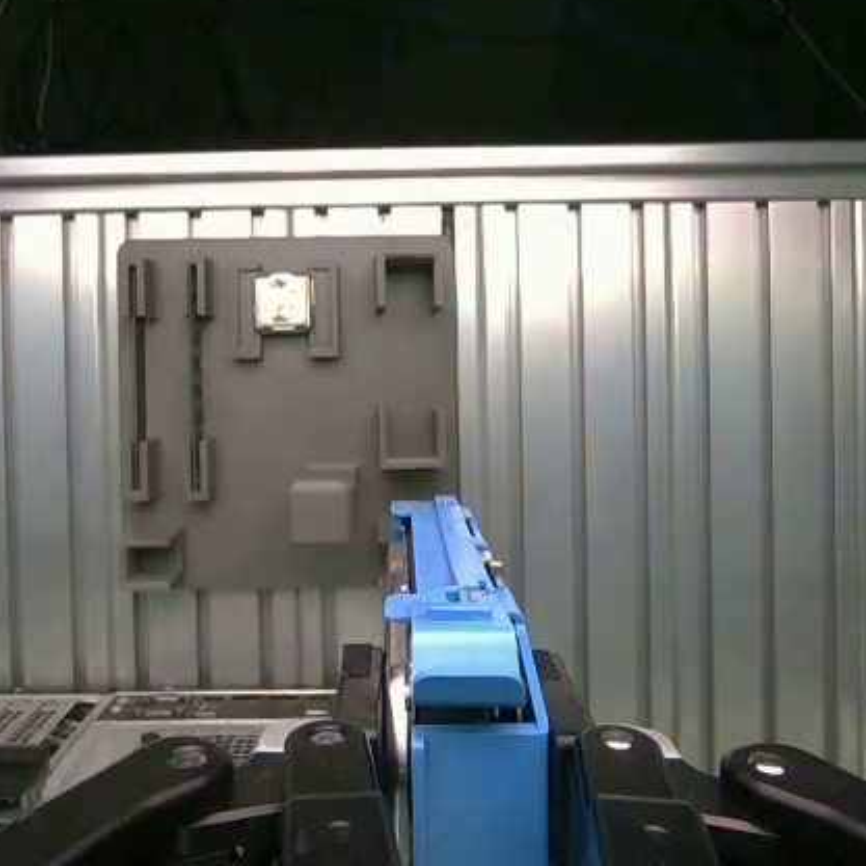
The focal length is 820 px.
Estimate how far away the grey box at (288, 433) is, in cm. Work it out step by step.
Real size ≈ 21.4 cm
Edges: (287, 242), (290, 587)
Apparent size = √((290 − 287)² + (587 − 242)²) = 345 px
Distance = focal length × real size / apparent size = 820 × 21.4 / 345 = 50.9 cm
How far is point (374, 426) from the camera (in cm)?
51.2
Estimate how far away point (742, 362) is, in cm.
52.2
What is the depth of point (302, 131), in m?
1.35
